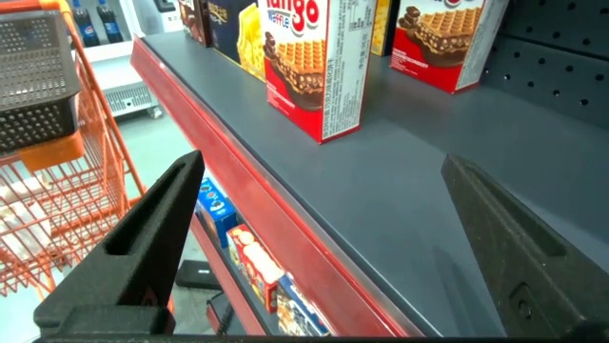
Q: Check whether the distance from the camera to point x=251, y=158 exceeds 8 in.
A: Yep.
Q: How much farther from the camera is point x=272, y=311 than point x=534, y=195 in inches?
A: 9.3
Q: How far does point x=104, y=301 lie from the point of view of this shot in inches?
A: 2.5
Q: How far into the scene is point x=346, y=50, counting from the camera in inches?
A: 9.9
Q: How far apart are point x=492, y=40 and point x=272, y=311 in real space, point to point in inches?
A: 18.3
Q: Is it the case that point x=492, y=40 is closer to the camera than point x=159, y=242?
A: Nope.
